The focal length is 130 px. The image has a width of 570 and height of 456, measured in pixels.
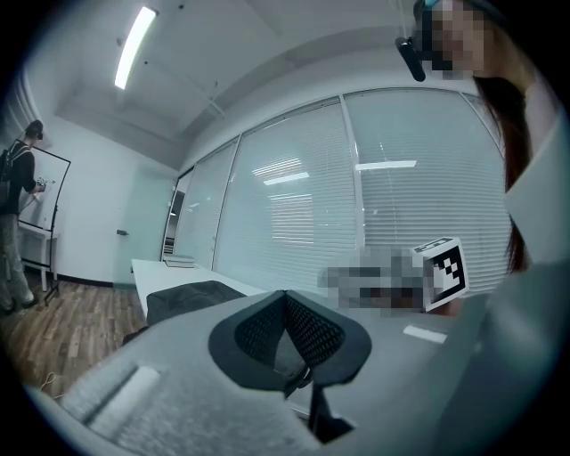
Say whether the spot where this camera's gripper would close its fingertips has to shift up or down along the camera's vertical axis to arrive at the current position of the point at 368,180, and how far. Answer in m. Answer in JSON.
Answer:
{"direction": "up", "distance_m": 0.295}

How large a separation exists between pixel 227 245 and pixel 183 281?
17.88 inches

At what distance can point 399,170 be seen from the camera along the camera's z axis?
54.7cm

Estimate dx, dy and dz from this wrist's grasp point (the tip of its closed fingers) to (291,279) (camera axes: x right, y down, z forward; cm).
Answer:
(2.9, 24.5, 61.6)

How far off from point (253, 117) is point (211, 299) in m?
1.82

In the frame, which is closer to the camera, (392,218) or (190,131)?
(392,218)

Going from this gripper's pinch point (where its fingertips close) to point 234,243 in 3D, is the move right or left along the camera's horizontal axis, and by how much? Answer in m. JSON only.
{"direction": "left", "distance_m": 0.399}

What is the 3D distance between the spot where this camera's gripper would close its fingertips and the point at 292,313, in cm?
2.2

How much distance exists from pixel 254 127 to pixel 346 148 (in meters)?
1.05

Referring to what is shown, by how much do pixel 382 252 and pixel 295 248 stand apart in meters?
0.45

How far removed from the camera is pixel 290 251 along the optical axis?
763 millimetres

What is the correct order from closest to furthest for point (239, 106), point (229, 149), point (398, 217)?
point (398, 217), point (229, 149), point (239, 106)

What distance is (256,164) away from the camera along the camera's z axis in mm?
1082

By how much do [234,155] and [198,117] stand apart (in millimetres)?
2064

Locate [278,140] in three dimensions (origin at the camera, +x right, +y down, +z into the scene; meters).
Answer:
(-0.058, -0.736, 1.033)

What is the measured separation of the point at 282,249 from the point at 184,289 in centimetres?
54.4

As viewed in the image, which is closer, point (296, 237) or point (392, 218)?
point (392, 218)

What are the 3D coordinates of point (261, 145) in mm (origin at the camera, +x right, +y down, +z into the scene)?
(-219, -746, 1123)

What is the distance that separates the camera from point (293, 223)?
0.79 m

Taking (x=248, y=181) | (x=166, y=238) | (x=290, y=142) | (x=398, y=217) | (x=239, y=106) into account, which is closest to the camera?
(x=398, y=217)

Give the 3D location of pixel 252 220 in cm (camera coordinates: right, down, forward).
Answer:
(-23.7, -4.2, 96.0)

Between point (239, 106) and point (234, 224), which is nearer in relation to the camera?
point (234, 224)

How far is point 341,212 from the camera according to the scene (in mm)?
671

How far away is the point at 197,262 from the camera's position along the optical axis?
121.8cm

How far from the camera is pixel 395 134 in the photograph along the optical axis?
57.4 centimetres

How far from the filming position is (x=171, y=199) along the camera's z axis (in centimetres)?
225.6

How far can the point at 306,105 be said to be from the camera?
0.95 metres
